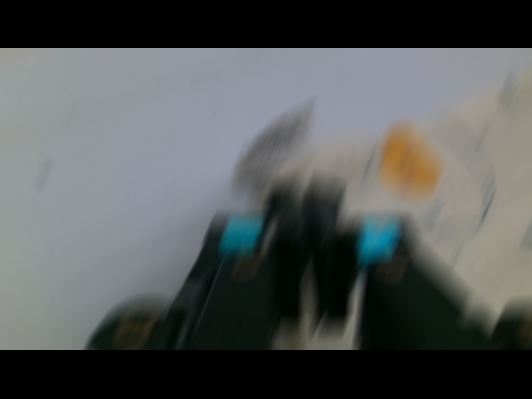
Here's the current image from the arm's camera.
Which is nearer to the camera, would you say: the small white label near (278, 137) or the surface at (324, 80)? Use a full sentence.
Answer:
Between the small white label near (278, 137) and the surface at (324, 80), the one that comes first in depth is the small white label near (278, 137).
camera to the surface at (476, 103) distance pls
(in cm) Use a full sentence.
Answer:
The range from the camera to the surface at (476, 103) is 19.3 cm.
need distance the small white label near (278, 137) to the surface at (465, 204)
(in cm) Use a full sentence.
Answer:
The vector from the small white label near (278, 137) to the surface at (465, 204) has a length of 9.4 cm.
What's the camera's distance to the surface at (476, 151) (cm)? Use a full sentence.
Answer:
The camera is separated from the surface at (476, 151) by 17.0 cm.
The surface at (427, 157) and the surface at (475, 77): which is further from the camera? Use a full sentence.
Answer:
Comparing the surface at (475, 77) and the surface at (427, 157), the more distant object is the surface at (475, 77).
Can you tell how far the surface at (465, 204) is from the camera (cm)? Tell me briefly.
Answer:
The surface at (465, 204) is at a depth of 15.1 cm.
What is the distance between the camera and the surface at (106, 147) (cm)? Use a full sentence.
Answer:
Measured from the camera, the surface at (106, 147) is 15.0 cm away.
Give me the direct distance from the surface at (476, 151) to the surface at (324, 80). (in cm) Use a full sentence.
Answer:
The real-world distance between the surface at (476, 151) and the surface at (324, 80) is approximately 9.1 cm.
